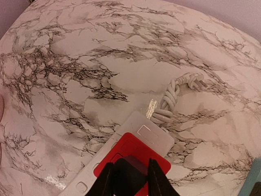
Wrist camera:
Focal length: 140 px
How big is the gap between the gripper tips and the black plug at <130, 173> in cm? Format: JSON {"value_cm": 0.5}
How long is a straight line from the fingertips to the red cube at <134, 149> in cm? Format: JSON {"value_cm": 3.7}
